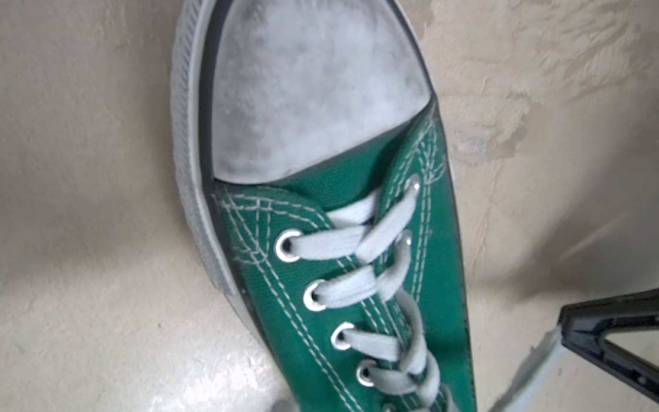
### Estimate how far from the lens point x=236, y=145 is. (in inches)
Roughly 3.9 in.

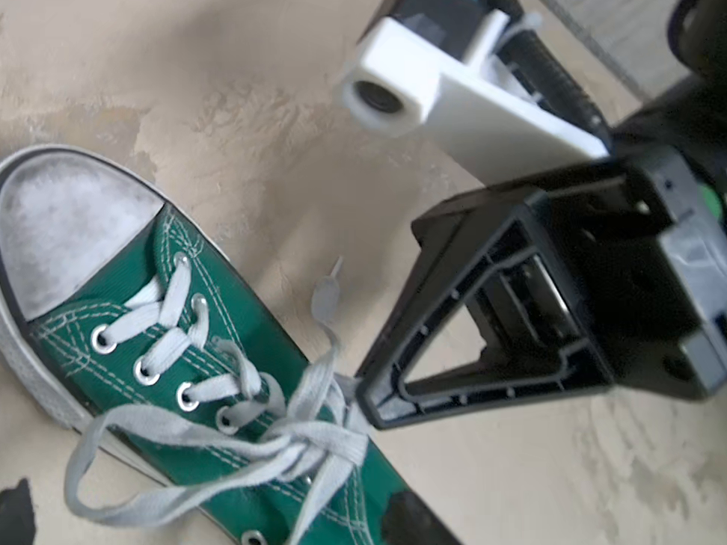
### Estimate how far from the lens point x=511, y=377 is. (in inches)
Roughly 7.8 in.

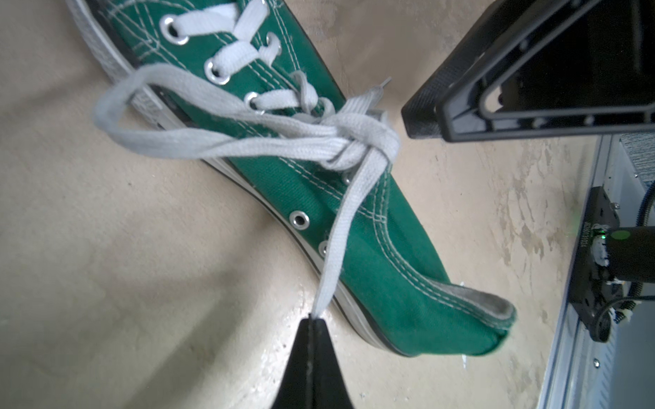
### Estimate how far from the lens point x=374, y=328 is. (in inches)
Roughly 4.8 in.

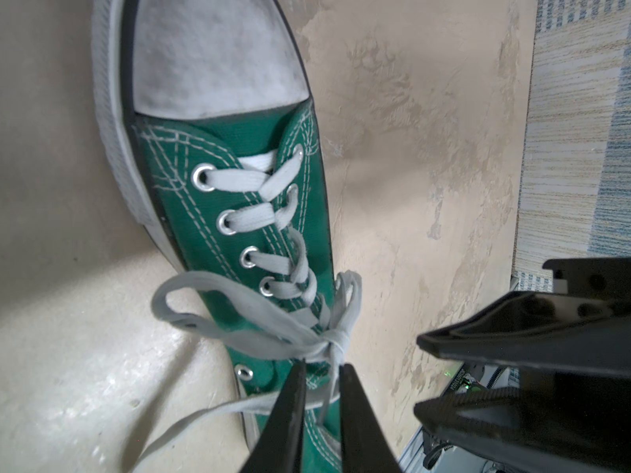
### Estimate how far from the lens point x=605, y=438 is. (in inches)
Roughly 3.7 in.

